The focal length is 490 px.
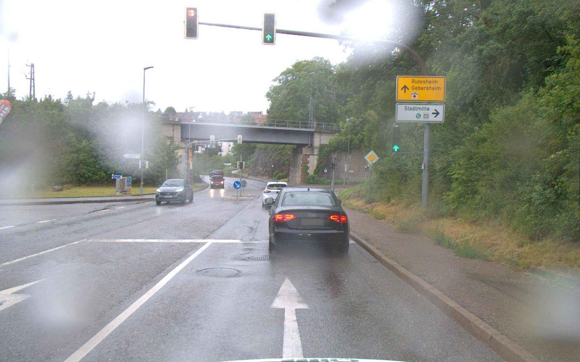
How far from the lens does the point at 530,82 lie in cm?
1800

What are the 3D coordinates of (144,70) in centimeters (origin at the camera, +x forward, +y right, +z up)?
(3978, -1222, 835)

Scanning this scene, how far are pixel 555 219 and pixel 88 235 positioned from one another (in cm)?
1170

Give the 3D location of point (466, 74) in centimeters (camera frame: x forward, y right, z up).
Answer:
(1892, 668, 384)

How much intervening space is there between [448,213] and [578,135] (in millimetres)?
6855

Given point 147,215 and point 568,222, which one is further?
point 147,215

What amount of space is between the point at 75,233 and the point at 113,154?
1736 inches

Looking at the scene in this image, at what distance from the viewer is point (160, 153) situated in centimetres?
5931

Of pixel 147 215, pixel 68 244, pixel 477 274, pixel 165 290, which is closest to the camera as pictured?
pixel 165 290

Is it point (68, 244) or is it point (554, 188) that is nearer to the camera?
point (554, 188)

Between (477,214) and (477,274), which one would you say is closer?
(477,274)

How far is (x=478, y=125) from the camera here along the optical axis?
1603cm

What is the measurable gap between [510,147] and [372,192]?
14770mm

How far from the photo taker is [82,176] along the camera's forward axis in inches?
2115

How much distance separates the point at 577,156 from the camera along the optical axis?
904 centimetres

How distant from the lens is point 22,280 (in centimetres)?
744

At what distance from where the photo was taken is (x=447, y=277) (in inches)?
291

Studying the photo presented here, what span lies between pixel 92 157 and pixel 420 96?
154ft

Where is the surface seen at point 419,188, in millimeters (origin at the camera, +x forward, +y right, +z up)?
(18732, 4803, -365)

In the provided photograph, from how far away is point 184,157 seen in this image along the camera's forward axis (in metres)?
71.2

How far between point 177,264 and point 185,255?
4.36 feet

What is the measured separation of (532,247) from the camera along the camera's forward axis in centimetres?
925

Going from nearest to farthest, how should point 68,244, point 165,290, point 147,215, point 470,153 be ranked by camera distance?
point 165,290
point 68,244
point 470,153
point 147,215
